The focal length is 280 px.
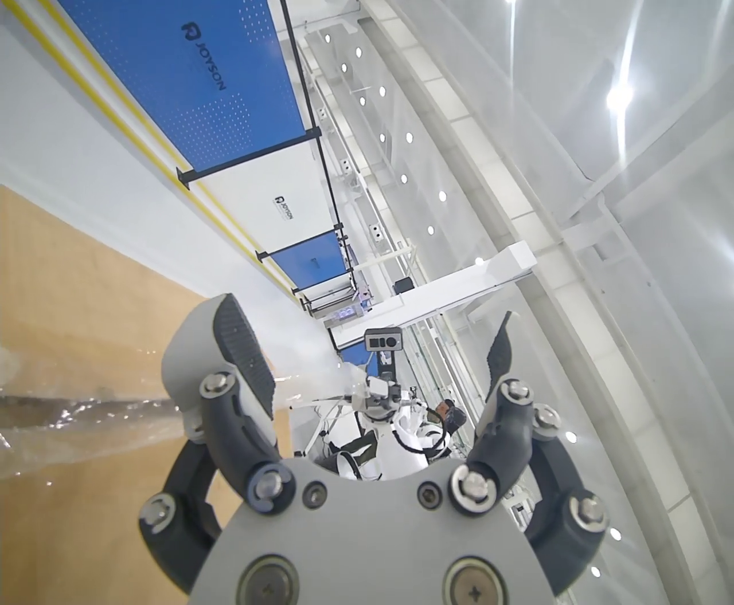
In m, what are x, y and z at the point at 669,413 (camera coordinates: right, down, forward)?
(6.518, 2.465, 5.477)

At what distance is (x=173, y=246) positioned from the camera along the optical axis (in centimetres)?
170.6

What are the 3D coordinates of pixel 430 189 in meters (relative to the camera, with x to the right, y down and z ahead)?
(1.807, -3.649, 8.815)

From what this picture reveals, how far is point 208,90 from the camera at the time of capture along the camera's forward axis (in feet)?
5.371

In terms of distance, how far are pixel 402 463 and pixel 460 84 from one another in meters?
10.249

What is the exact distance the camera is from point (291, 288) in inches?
182.07

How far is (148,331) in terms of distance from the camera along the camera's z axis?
19.4 centimetres

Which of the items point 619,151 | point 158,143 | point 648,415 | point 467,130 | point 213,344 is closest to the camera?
point 213,344

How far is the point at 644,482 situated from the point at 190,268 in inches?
376.72

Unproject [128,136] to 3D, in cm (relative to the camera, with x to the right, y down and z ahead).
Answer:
(-149.9, -101.1, 154.9)

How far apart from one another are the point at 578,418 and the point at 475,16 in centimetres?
1056.6

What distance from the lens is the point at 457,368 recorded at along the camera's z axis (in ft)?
29.156

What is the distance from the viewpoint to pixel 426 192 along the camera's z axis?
28.940 feet

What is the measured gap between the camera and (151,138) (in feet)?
5.945

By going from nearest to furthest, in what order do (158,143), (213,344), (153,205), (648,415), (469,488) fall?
1. (469,488)
2. (213,344)
3. (153,205)
4. (158,143)
5. (648,415)

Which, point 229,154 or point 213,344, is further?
point 229,154

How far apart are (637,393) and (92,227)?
361.42 inches

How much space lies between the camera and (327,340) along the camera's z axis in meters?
6.449

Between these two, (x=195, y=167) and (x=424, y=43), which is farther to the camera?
(x=424, y=43)

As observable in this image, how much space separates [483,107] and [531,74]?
6.481 feet

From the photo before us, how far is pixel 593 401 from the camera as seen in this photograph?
688.7 cm

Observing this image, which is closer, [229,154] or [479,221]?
[229,154]

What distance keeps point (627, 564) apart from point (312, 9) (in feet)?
55.761
